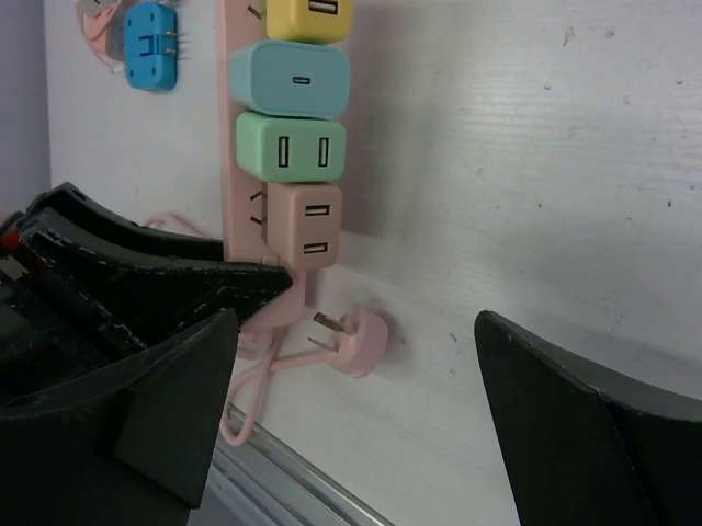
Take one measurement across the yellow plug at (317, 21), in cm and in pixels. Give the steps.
Physical size ≈ 3.3 cm
Endpoints: (267, 21), (350, 21)
Size in the image = 350 - 267 = 83 px
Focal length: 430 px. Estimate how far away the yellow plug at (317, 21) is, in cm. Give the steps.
Depth = focal length · physical size / size in the image = 430 · 3.3 / 83 = 17.1 cm
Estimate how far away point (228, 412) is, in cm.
35.4
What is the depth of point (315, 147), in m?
0.179
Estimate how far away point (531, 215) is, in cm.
18.6
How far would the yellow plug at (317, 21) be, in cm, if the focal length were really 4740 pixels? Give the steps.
Depth = focal length · physical size / size in the image = 4740 · 3.3 / 83 = 188.5 cm
